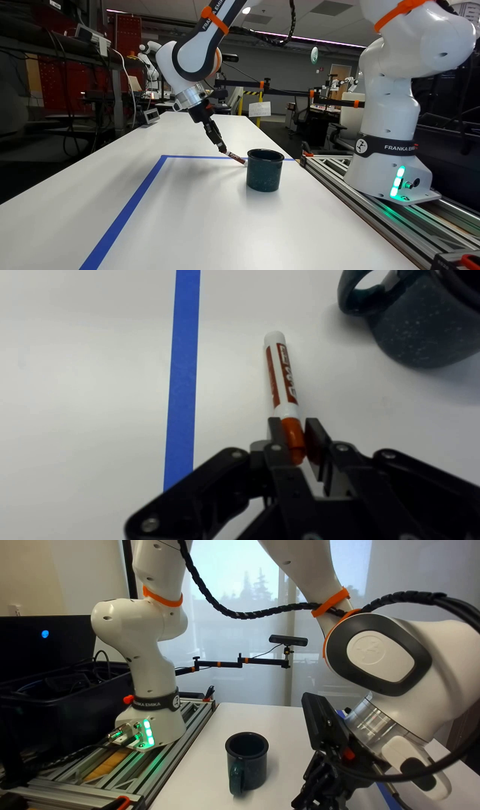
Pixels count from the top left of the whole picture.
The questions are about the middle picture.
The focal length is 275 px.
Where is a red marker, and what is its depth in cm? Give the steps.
Location: (282, 377)
Edge pixels: (272, 400), (296, 396)
Size in the image = sqrt((296 - 272)**2 + (400 - 396)**2) = 24 px
Actual size ~ 1.6 cm
Distance = focal length * actual size / size in the image = 275 * 1.6 / 24 = 18.3 cm
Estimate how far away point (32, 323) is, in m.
0.263
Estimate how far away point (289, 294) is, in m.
0.258
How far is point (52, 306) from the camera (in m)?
0.266
